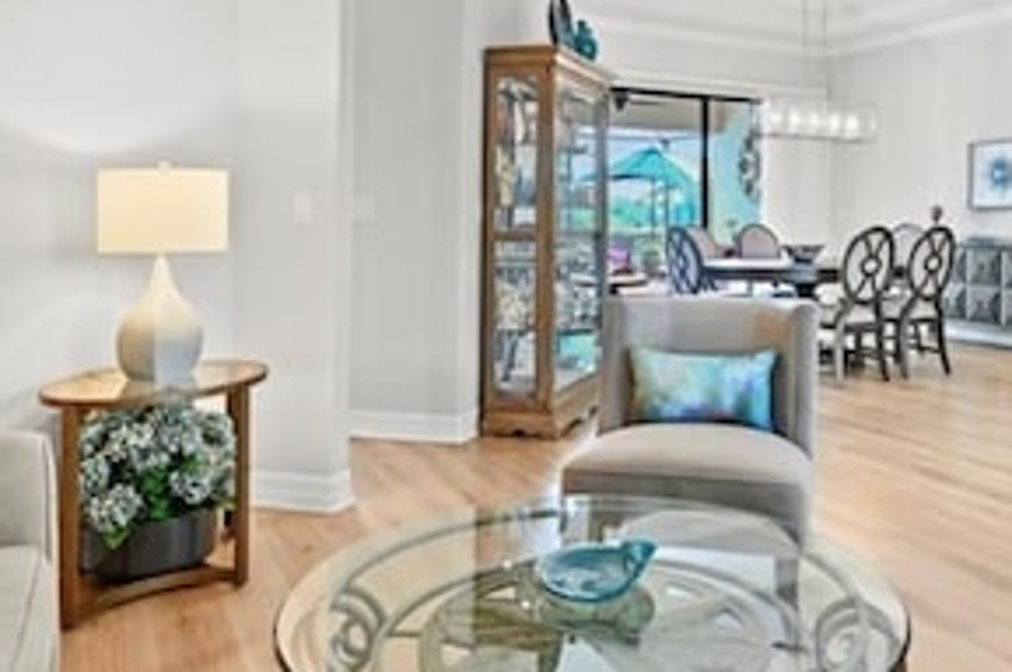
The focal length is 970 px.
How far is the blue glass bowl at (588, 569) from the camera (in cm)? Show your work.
Edge pixels: (534, 570), (653, 560)
Actual size ≈ 22.3 cm
Apparent size = √((653 - 534)² + (570 - 560)²) = 119 px
Depth = focal length · actual size / apparent size = 970 · 22.3 / 119 = 181.8 cm
